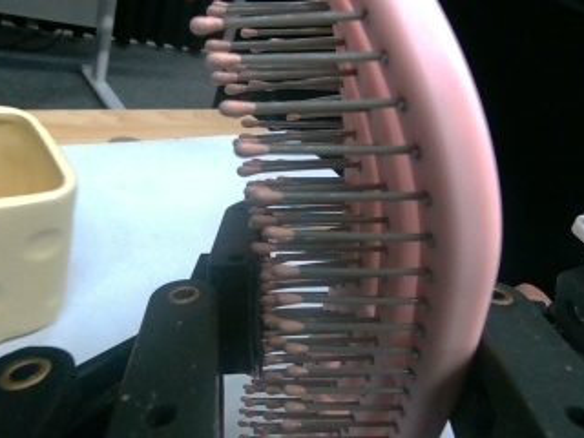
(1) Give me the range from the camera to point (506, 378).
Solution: Maybe 5.8 cm.
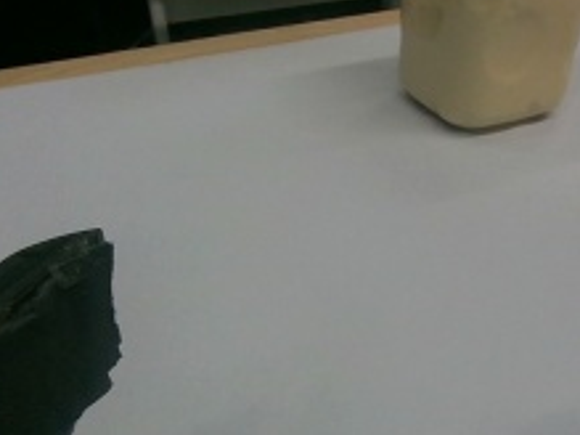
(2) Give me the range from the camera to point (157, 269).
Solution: Maybe 24.4 cm.
